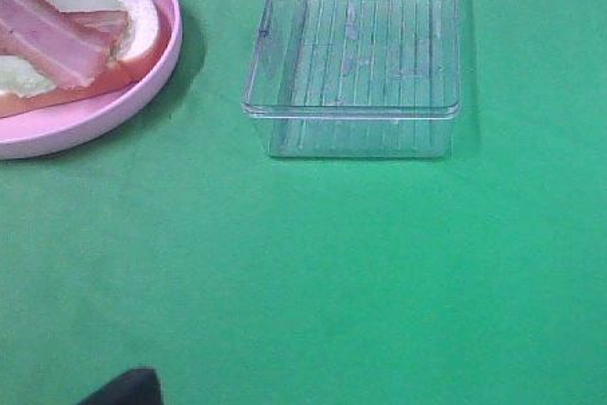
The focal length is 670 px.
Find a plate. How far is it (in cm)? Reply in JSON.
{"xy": [47, 130], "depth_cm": 42.4}
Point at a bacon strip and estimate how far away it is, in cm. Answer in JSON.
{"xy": [69, 52], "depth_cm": 45.9}
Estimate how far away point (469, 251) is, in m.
0.398
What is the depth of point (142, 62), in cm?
47.0
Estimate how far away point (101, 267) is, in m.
0.395
